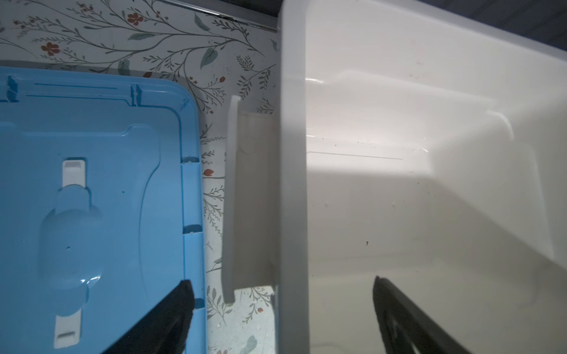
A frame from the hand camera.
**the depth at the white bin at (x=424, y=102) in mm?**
217

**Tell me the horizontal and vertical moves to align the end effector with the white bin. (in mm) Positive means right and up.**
[156, 59]

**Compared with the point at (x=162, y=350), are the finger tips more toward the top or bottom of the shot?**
top

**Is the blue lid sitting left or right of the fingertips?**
left

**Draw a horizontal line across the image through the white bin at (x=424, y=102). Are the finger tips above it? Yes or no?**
no

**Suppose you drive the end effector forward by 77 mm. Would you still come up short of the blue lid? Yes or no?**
yes

